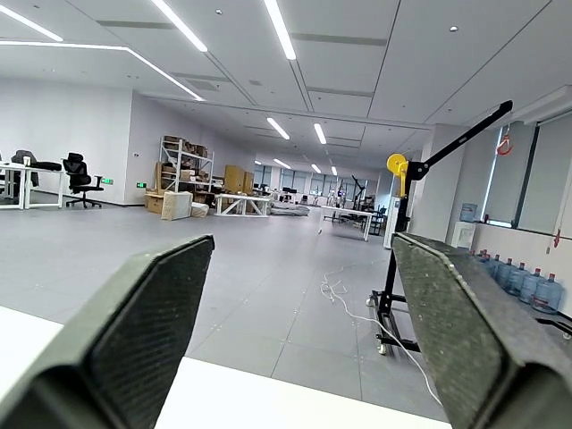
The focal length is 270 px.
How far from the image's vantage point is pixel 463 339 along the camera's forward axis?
0.062m

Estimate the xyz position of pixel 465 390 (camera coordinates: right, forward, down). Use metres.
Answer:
(0.039, 0.062, 0.037)

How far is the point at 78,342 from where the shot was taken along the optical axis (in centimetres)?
5.0

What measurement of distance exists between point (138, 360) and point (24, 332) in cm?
57.8

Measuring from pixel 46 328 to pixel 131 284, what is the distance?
580 mm

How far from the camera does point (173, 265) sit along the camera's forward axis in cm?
7.3

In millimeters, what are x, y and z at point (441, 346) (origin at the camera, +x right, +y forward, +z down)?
(38, 70, 31)

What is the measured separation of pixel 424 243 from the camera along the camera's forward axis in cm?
8.0

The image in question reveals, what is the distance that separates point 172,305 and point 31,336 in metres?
0.557

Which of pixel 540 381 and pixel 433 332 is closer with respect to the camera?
pixel 540 381

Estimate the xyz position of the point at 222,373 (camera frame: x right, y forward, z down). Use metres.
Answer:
(-0.113, 0.419, 0.225)

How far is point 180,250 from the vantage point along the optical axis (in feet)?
0.255

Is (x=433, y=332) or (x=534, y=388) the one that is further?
(x=433, y=332)

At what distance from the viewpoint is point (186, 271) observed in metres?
0.081

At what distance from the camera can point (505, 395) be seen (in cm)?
5.2

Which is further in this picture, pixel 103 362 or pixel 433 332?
pixel 433 332

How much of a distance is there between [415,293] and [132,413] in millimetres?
80

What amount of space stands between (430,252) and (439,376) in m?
0.033

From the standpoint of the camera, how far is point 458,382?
0.210 feet

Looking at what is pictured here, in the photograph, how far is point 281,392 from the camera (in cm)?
39.6
